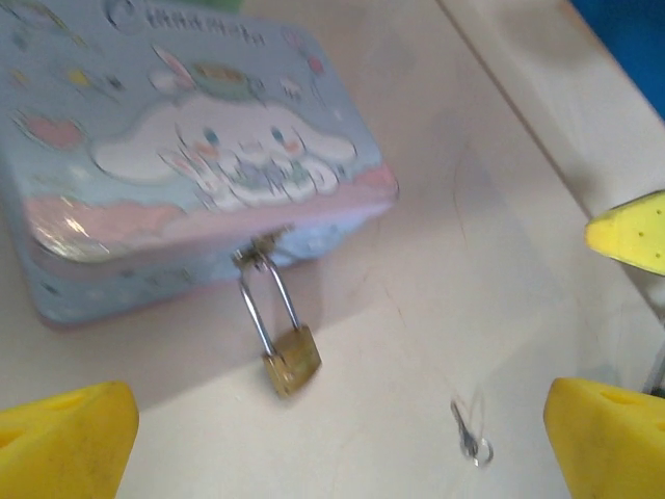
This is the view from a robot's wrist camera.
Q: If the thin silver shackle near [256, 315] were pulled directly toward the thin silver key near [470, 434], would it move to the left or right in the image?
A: Right.
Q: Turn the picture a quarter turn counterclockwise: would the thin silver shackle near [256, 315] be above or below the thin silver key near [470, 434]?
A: Below.
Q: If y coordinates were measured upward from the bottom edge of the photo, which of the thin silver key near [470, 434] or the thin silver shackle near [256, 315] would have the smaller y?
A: The thin silver key.
